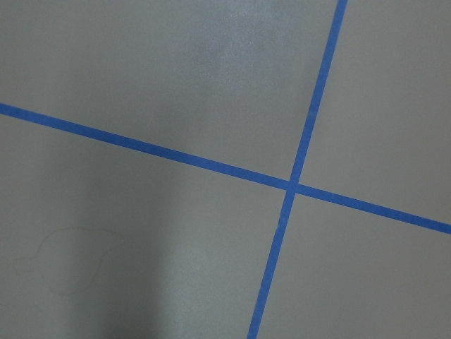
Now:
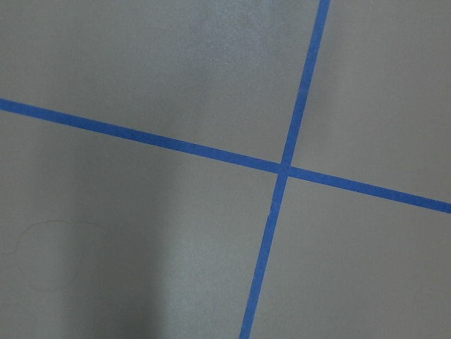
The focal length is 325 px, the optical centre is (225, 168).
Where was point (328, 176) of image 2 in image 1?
[333, 194]
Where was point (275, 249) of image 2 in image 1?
[281, 261]
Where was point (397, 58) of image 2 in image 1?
[398, 88]
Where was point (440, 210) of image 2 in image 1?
[436, 229]
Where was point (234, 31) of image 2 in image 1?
[250, 58]
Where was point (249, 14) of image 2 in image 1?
[264, 43]
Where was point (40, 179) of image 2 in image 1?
[64, 188]
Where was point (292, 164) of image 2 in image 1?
[299, 182]
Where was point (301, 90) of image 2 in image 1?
[310, 113]
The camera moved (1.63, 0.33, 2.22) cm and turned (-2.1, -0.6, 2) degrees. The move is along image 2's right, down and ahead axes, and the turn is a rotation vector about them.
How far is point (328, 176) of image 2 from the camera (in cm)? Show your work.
Match in image 1: (333, 194)
Lens distortion: small
Corrected for the turn = (333, 194) rotated by (2.1, 0.6, -2) degrees = (337, 178)
Disparity in x = 337 - 328 = 9 px, too small to triangulate
Depth ~ 32.0 cm
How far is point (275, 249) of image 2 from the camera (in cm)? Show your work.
Match in image 1: (281, 261)
Lens distortion: small
Corrected for the turn = (281, 261) rotated by (2.1, 0.6, -2) degrees = (287, 246)
Disparity in x = 287 - 275 = 12 px
Pixels from centre = 287 - 225 = 62 px
Depth = (focal length * move right - pixels from centre * move ahead) / disparity = (325 * 1.63 - 62 * 2.22) / 12 = (529.75 - 137.64) / 12 = 392.11 / 12 = 32.7 cm
